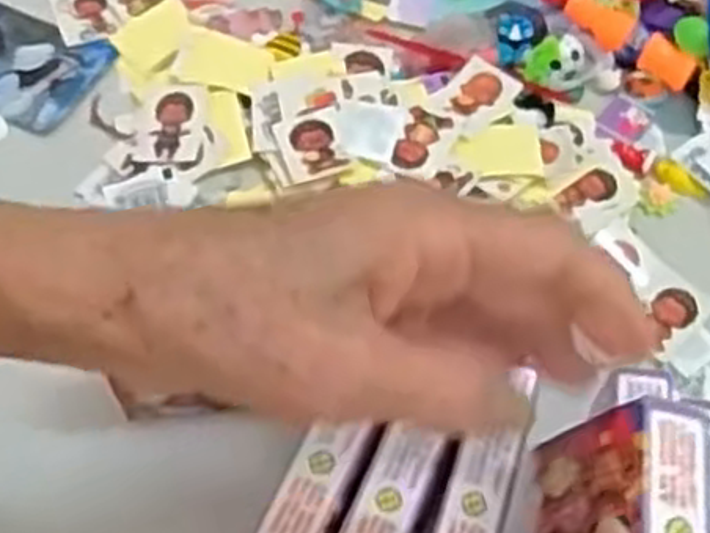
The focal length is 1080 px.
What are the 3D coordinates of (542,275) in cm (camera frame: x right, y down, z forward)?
(4.8, 0.2, 27.1)

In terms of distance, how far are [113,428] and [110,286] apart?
0.671 feet

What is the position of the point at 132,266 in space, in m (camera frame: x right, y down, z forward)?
(-0.049, 0.000, 0.243)

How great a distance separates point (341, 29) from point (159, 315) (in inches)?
13.01

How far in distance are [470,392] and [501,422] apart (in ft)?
0.064

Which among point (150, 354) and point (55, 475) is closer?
point (150, 354)

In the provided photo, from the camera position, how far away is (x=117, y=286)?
243 mm

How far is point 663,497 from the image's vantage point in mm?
269

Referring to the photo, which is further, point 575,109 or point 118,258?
point 575,109

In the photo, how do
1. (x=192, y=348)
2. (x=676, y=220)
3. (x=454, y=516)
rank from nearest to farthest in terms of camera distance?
(x=192, y=348), (x=454, y=516), (x=676, y=220)

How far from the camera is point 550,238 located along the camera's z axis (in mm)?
266

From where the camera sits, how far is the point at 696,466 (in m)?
0.275

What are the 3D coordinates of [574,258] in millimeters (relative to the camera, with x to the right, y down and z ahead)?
(55, -2, 267)

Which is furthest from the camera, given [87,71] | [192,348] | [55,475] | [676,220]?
[87,71]

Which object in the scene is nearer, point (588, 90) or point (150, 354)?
point (150, 354)

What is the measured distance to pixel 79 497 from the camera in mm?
416

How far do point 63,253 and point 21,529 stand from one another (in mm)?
199

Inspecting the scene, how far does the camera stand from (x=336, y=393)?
9.65 inches

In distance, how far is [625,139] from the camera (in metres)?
0.508

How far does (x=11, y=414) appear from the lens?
1.436ft

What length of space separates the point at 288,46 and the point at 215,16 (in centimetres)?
3.9

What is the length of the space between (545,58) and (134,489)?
275 mm

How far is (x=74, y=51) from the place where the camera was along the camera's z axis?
0.538 m
